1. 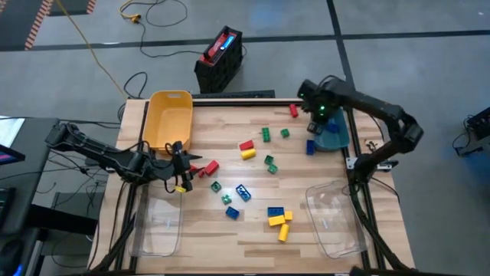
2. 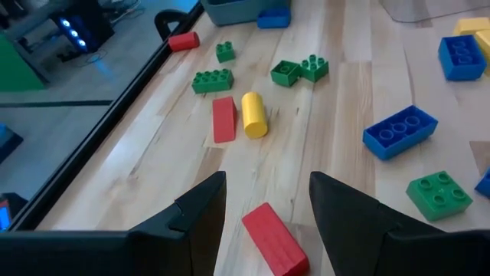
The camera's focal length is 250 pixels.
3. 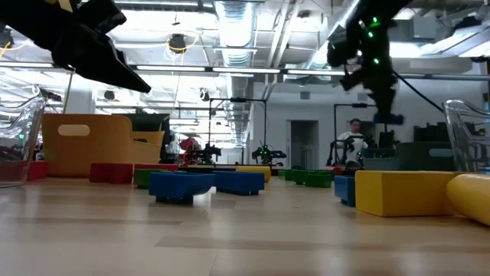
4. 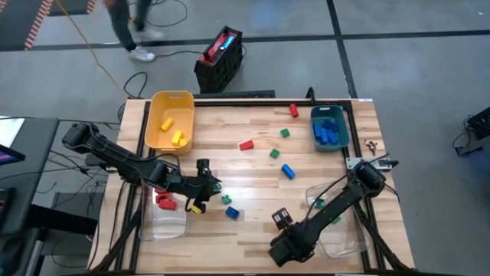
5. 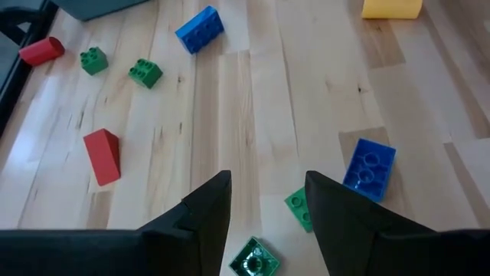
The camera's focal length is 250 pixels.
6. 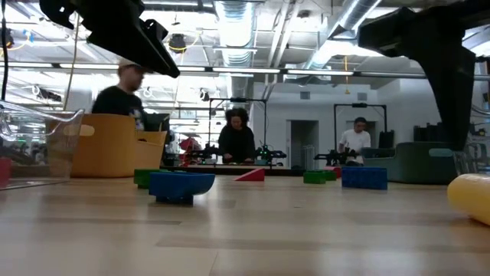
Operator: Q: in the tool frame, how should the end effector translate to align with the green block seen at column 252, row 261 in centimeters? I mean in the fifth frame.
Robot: left 0.5 cm, down 11.2 cm
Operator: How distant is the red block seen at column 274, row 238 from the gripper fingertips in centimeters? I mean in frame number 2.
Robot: approximately 11.9 cm
